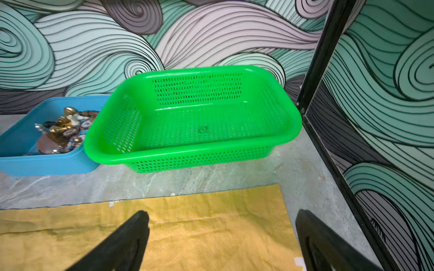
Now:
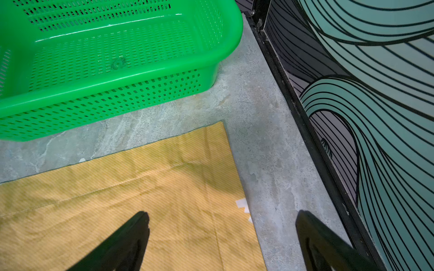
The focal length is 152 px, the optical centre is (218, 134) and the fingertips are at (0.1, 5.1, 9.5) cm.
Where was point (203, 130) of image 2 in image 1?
[263, 188]
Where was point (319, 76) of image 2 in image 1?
[362, 160]
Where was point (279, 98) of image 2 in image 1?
[326, 172]
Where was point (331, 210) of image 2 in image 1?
out of view
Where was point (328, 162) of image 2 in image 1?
[381, 244]
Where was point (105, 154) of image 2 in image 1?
[189, 193]
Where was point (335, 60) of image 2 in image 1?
[375, 150]
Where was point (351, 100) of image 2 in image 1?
[397, 186]
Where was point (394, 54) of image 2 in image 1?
[427, 155]
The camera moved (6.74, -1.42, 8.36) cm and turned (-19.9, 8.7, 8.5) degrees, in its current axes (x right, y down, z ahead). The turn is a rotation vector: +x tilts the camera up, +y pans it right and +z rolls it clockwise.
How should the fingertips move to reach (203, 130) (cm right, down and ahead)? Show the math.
In image 1: (263, 188)
Lens distortion: small
Without the rotation = (263, 188) rotated by (19.9, -8.7, -8.5) degrees = (240, 127)
Disparity in x = 240 - 203 = 37 px
Pixels from centre = 240 - 218 = 22 px
Depth = (focal length * move right - pixels from centre * move ahead) / disparity = (152 * 6.74 - 22 * 8.36) / 37 = (1024.48 - 183.92) / 37 = 840.56 / 37 = 22.7 cm
Right of the camera = (x - centre x) * depth / focal length = (203 - 218) * 22.7 / 152 = -2.2 cm
Down from the camera = (y - centre y) * depth / focal length = (130 - 134) * 22.7 / 152 = -0.6 cm
From the fingertips = (right, down, depth) - fingertips = (-2.2, -0.6, 22.7) - (0.1, 5.1, 9.5) = (-2.3, -5.7, 13.2) cm
Between the fingers? no
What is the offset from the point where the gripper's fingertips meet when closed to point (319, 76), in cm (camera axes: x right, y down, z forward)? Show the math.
In image 1: (362, 160)
Lens distortion: small, but non-square pixels can throw off triangulation
Depth ~ 25.3 cm
Right of the camera ~ 16.8 cm
Down from the camera ~ -8.9 cm
From the fingertips = (right, down, depth) - fingertips = (16.8, -8.9, 25.3) - (0.1, 5.1, 9.5) = (16.7, -14.0, 15.8) cm
Between the fingers? no
